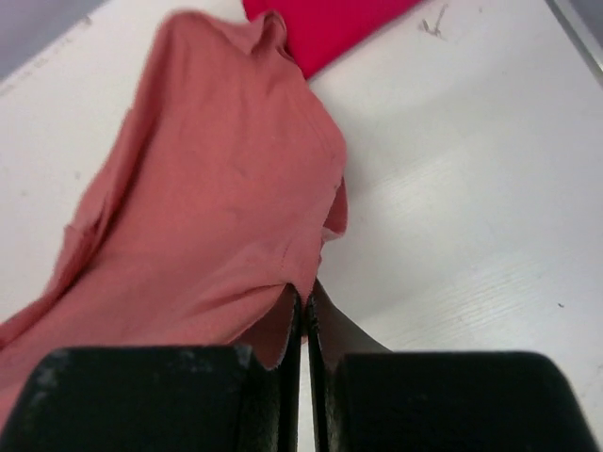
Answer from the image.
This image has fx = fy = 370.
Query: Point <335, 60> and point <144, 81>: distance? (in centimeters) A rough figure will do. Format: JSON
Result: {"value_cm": 21}
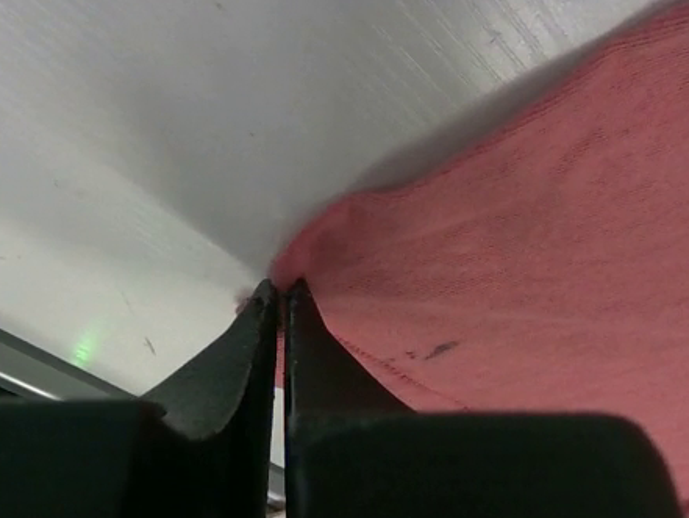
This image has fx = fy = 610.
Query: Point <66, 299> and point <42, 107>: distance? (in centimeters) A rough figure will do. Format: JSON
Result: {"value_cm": 7}
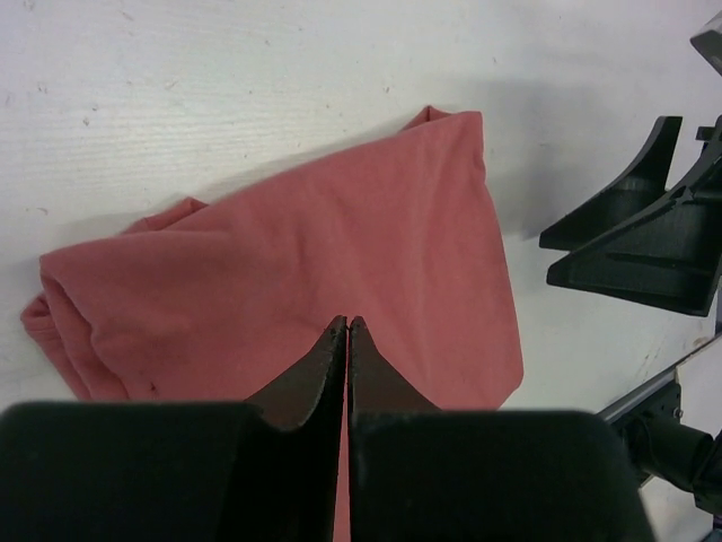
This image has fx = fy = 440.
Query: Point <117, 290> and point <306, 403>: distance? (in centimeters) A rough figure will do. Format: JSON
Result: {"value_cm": 13}
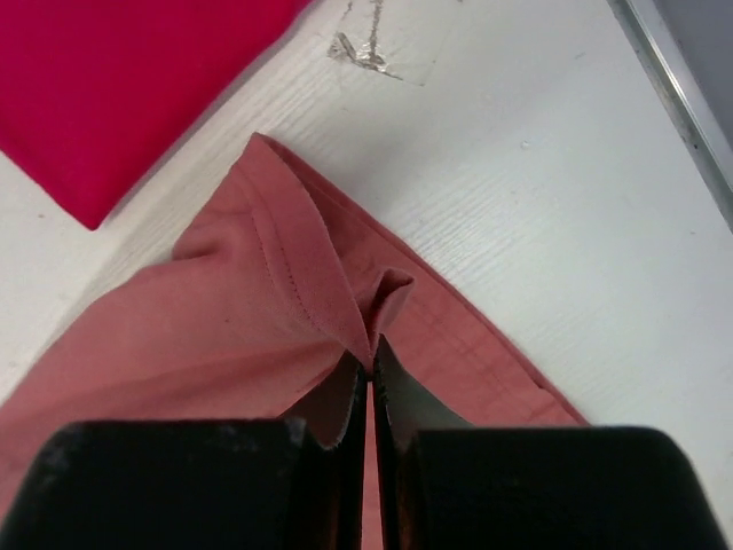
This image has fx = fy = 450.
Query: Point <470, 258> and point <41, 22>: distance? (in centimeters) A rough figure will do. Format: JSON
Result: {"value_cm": 20}
